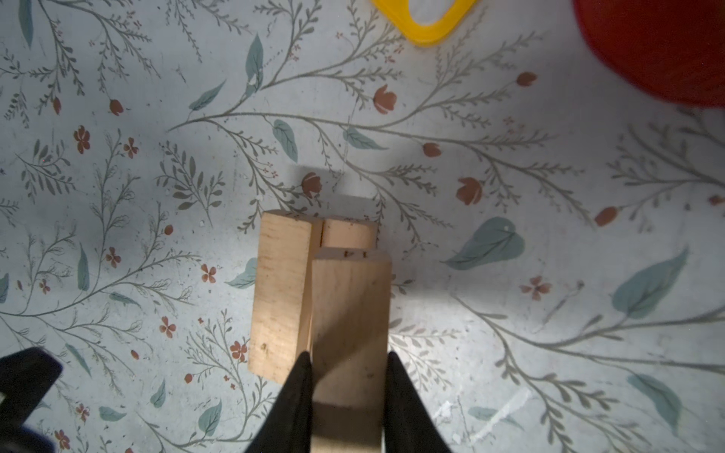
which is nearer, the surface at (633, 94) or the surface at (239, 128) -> The surface at (633, 94)
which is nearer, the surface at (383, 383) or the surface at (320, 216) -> The surface at (383, 383)
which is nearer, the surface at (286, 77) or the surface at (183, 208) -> The surface at (286, 77)
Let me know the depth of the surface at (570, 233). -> ~4.2 in
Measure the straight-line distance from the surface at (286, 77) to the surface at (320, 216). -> ~2.8 in
